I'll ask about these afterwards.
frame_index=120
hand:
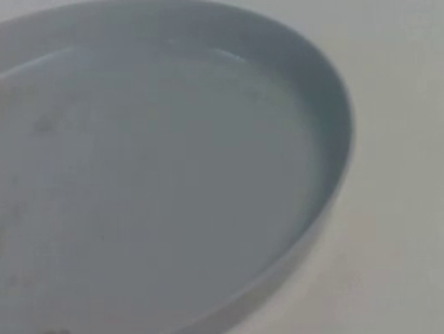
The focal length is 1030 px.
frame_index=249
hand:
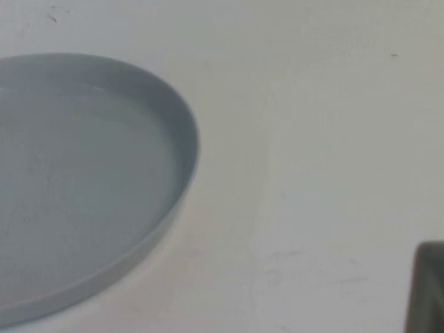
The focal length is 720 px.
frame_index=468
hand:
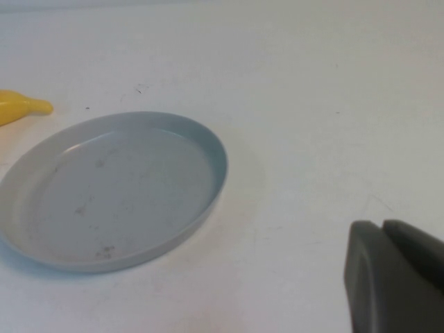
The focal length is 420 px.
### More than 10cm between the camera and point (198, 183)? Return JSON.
{"estimate": true}

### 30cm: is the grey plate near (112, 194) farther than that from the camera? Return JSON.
{"estimate": true}

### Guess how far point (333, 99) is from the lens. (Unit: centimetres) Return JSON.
{"estimate_cm": 44.1}

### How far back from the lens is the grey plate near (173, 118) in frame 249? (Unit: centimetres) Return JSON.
{"estimate_cm": 37.8}

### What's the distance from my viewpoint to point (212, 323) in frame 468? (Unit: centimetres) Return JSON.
{"estimate_cm": 26.0}

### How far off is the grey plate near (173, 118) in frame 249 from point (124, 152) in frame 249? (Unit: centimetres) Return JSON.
{"estimate_cm": 3.2}

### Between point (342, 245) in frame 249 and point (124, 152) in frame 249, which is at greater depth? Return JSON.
{"estimate": "point (124, 152) in frame 249"}

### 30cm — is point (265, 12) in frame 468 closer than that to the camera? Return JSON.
{"estimate": false}

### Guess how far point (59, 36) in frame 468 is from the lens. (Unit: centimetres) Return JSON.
{"estimate_cm": 64.4}

